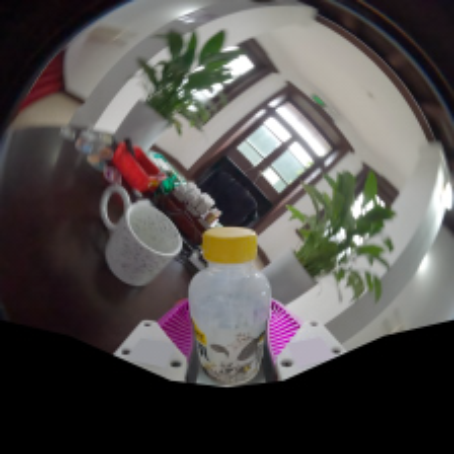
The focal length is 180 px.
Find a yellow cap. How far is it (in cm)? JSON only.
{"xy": [219, 244], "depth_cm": 9.7}
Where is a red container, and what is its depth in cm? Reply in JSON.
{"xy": [138, 171], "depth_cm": 36.1}
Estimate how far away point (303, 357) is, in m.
0.06
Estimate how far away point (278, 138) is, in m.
3.25
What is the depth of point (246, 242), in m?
0.10
